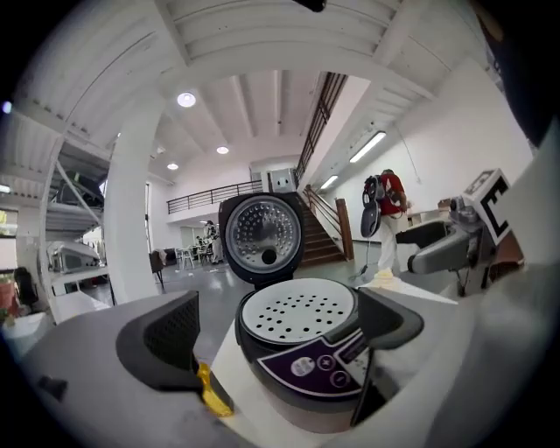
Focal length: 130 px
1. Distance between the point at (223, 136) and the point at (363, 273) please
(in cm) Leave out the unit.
752.1
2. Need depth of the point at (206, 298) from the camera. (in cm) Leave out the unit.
191.1
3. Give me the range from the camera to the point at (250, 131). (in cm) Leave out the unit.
574.7
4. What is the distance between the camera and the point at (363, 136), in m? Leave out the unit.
2.327
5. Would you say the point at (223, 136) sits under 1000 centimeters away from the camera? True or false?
true
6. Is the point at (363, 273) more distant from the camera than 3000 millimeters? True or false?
false
